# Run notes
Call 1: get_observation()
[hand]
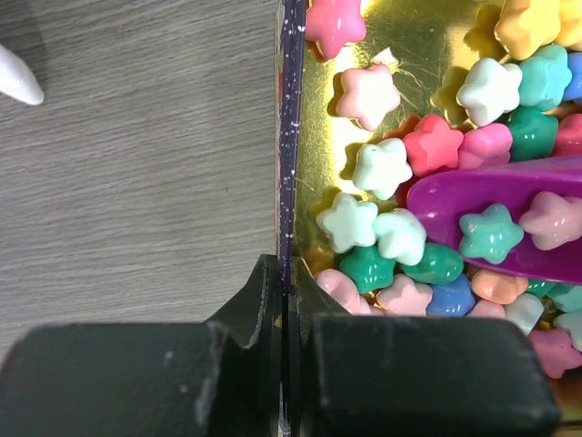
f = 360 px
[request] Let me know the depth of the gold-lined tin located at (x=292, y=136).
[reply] Roughly 9.6 centimetres.
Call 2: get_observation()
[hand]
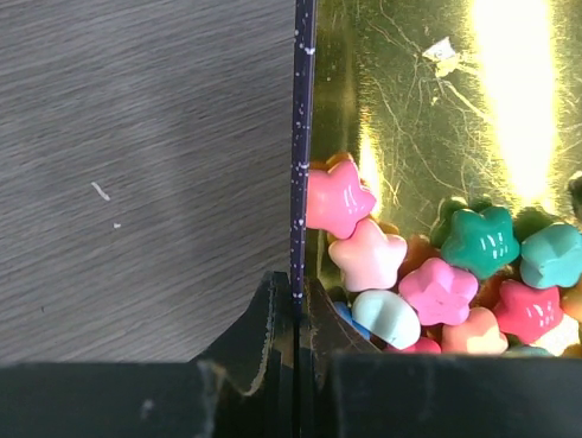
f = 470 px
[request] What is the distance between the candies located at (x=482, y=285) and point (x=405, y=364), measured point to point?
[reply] About 15.0 centimetres.
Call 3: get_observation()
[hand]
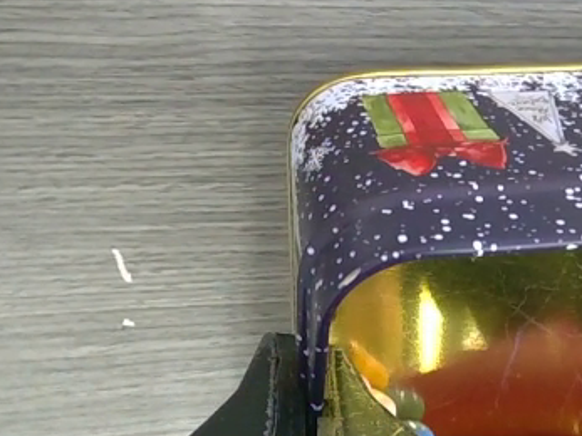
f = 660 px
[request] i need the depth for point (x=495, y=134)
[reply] 12.3 centimetres or so.
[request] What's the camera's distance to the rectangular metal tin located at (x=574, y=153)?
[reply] Roughly 11.5 centimetres from the viewpoint.
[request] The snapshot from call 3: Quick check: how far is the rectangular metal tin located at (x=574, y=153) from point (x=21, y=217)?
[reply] They're about 15.1 centimetres apart.
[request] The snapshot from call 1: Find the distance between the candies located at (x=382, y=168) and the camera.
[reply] Close to 15.2 centimetres.
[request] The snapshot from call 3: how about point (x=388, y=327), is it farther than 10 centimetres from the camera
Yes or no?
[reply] Yes
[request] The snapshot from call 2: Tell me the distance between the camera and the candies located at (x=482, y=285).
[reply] 16.9 centimetres from the camera.
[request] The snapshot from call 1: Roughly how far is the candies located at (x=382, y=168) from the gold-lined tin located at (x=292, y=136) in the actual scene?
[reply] About 6.8 centimetres, straight-line.
